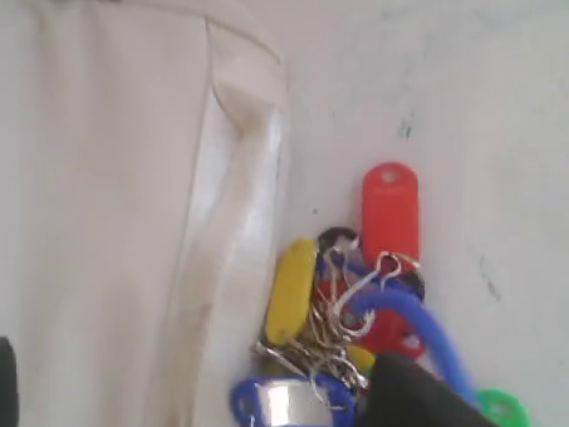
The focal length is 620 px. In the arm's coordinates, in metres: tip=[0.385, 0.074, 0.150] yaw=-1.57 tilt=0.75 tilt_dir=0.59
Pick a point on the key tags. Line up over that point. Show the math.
Key tags: at (335, 328)
Where the gripper would land: (327, 389)
Gap right in the picture ~ 0.001 m
Gap up in the picture ~ 0.021 m
Picture right, in the arm's axes = (cos(yaw), sin(yaw)) = (cos(-1.57), sin(-1.57)) = (0.001, -1.000)
Picture up, in the arm's axes = (-sin(yaw), cos(yaw)) = (1.000, 0.001)
Move = gap right * picture right + gap up * picture up = 0.001 * (0.001, -1.000) + 0.021 * (1.000, 0.001) = (0.021, -0.001) m
Goal = tip + move = (0.385, 0.074) + (0.021, -0.001) = (0.406, 0.073) m
Length of the move = sqrt(0.021**2 + (-0.001)**2) = 0.021 m
Lined up before moving (within 0.02 m)? 0.021 >= 0.02, so no
